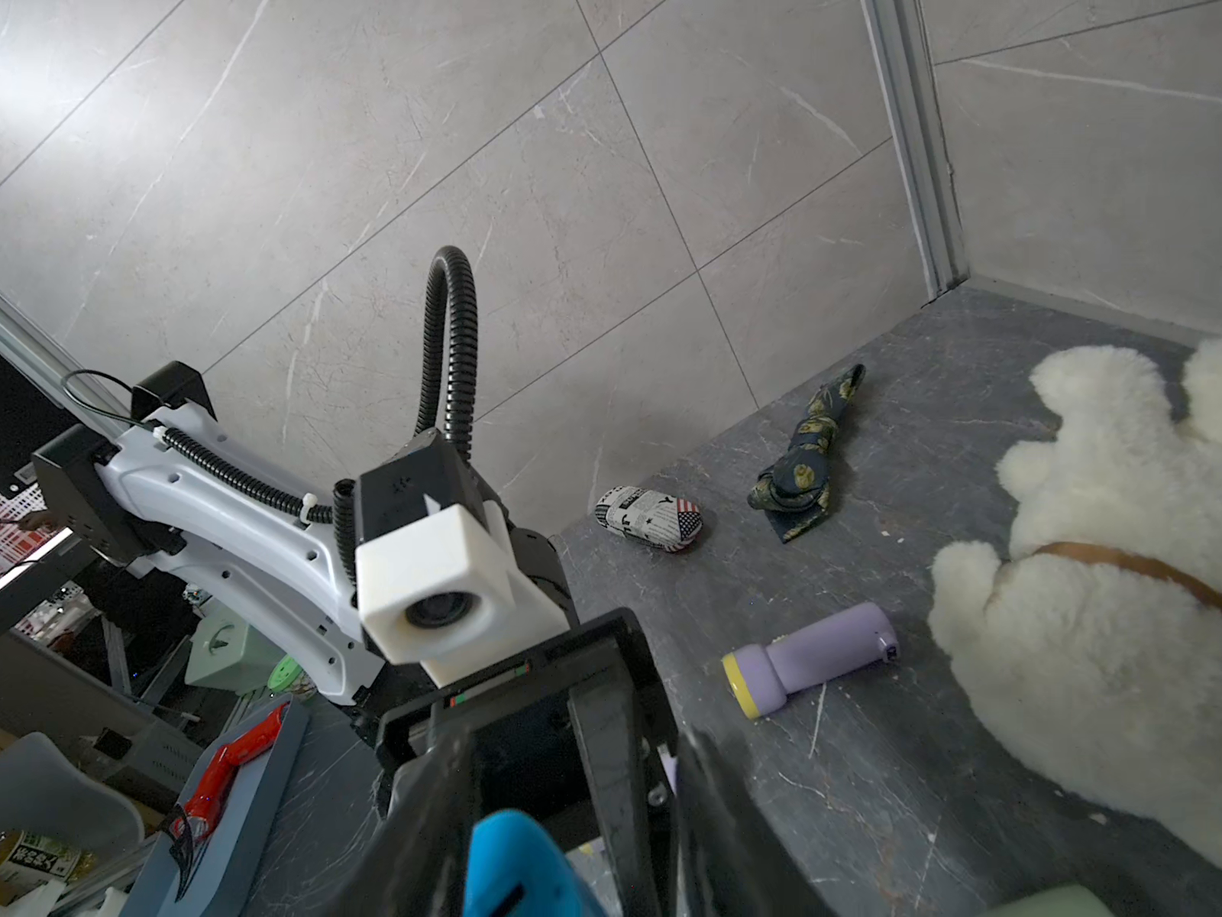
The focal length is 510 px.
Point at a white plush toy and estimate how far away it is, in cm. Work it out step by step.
Position in the image: (1099, 644)
Opposite edges: (1135, 351), (1135, 813)
Apparent span = 813 - 351 = 462 px
Real span ≈ 22.5 cm
Distance = focal length * real span / apparent span = 510 * 22.5 / 462 = 24.8 cm
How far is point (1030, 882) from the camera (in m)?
0.262
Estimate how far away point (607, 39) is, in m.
0.553
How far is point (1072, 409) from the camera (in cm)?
29.9
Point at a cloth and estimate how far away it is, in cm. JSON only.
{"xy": [793, 485], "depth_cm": 50.3}
